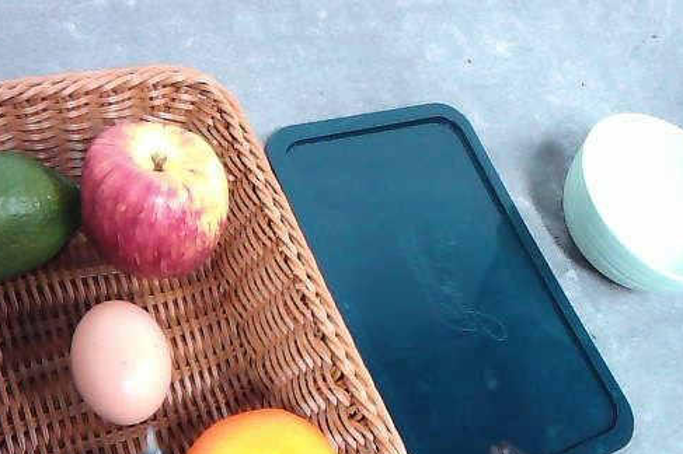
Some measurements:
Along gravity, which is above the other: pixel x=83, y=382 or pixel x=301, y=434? pixel x=301, y=434
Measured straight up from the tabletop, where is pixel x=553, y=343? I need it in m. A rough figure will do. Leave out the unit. 0.00
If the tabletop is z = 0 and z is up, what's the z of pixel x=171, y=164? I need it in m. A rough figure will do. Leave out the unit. 0.08
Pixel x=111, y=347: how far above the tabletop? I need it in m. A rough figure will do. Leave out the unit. 0.05
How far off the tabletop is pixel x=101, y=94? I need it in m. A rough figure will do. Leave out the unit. 0.06
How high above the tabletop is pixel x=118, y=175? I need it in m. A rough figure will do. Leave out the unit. 0.08
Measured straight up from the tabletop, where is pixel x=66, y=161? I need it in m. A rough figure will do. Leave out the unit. 0.02
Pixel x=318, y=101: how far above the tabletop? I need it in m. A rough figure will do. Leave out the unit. 0.00
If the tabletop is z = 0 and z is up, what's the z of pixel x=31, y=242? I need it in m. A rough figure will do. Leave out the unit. 0.05
